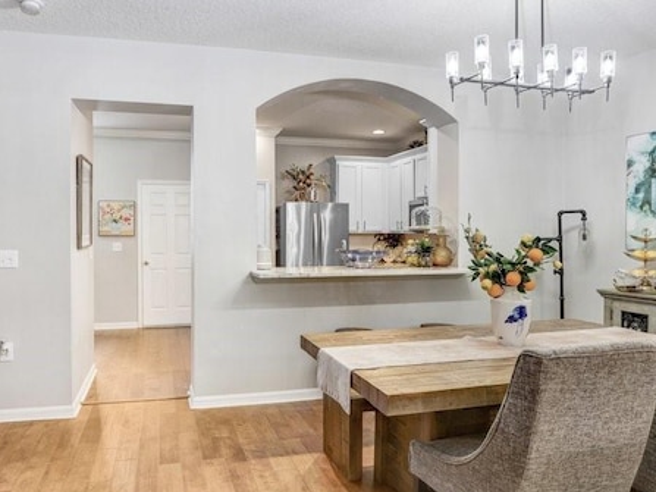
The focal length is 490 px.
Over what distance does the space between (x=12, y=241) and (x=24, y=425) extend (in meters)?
1.20

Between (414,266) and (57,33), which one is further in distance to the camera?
(414,266)

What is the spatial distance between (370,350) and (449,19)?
7.04 ft

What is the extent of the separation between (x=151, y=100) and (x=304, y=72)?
1.15 meters

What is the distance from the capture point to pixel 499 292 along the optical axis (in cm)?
238

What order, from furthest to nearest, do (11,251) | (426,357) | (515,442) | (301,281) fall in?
(301,281)
(11,251)
(426,357)
(515,442)

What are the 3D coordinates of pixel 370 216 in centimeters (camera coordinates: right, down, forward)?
(56, -41, 684)

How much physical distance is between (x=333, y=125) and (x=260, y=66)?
2.73 m

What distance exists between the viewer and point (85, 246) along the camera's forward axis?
3.69 m

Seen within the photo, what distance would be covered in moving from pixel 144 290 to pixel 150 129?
207 cm

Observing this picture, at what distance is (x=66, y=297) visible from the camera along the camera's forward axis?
320 cm

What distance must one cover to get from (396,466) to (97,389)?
8.23 feet

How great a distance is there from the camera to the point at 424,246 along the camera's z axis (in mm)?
4139

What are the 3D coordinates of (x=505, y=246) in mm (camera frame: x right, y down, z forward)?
(1473, -6, 4298)

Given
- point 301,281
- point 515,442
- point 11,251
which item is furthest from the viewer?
point 301,281

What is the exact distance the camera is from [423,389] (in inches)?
70.0

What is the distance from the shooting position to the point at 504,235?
14.1ft

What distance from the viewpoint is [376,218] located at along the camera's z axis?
6.87 meters

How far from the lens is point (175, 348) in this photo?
518 cm

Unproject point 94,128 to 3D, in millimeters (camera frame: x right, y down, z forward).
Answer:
(-2895, -1457, 5801)

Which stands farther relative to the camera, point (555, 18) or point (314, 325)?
point (314, 325)

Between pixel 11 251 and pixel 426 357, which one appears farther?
pixel 11 251

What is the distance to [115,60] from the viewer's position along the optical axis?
10.6 feet
